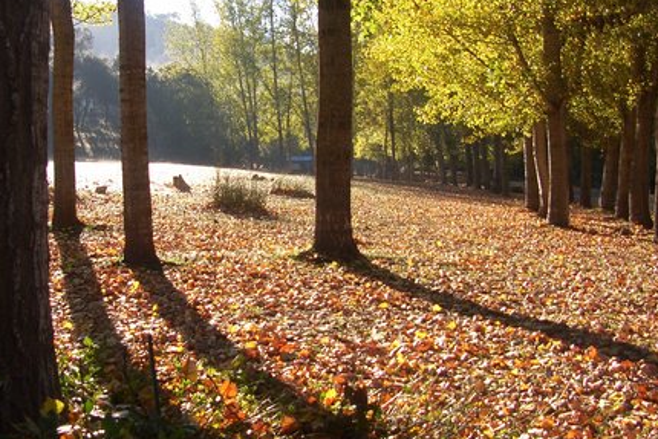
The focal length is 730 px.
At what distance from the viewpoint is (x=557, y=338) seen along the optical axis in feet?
19.9

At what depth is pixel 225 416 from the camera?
10.7ft

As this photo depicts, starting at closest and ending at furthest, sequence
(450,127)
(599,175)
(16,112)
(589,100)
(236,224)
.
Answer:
1. (16,112)
2. (236,224)
3. (589,100)
4. (450,127)
5. (599,175)

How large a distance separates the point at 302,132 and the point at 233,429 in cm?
5043

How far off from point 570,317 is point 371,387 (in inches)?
120

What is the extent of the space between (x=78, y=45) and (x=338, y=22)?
5678 centimetres

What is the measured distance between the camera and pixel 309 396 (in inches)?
160

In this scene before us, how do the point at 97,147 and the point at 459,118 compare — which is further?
the point at 97,147

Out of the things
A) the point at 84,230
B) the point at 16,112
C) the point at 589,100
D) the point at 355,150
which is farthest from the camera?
the point at 355,150

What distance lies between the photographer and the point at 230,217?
1557 cm

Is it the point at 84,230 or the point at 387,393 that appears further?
the point at 84,230

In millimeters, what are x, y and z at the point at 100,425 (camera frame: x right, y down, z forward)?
(-809, 731, 2503)

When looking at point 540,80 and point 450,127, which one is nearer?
point 540,80

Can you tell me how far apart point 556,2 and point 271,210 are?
754 centimetres

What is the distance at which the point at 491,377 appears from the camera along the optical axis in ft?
16.3

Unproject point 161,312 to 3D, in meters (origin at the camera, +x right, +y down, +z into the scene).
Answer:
(-1.50, 0.84, 6.39)

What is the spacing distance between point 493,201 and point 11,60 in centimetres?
2782

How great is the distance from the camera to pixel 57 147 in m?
10.6

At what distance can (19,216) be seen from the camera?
2624mm

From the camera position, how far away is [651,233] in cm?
1679

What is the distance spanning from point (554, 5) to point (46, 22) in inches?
546

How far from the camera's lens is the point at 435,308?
707 cm

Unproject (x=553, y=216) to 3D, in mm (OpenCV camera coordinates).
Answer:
(5168, -68, 17361)
